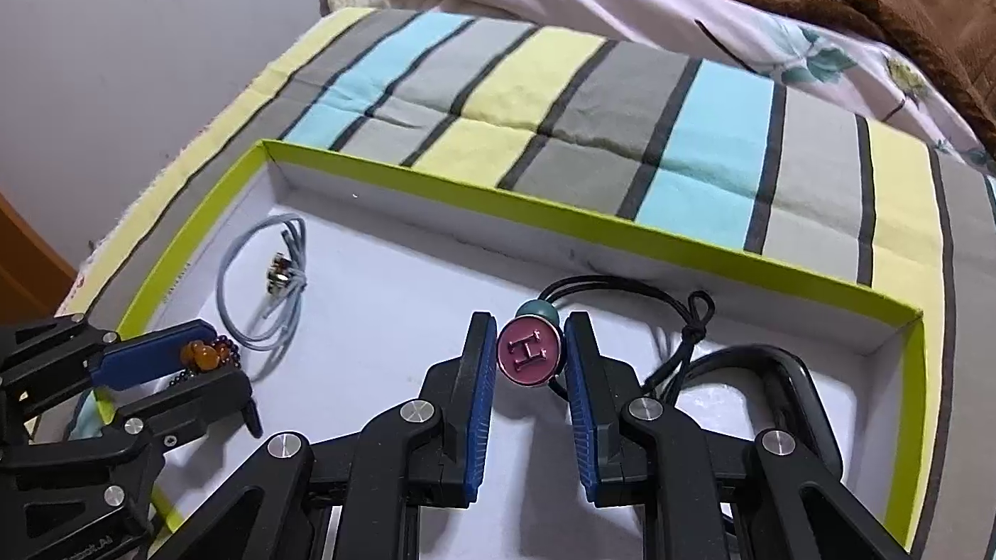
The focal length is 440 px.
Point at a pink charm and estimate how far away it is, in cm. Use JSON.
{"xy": [527, 341], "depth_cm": 11.9}
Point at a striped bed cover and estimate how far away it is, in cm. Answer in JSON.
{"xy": [712, 152], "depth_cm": 17.6}
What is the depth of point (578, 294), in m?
0.14
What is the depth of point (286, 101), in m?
0.26
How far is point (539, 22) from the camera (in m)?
0.41
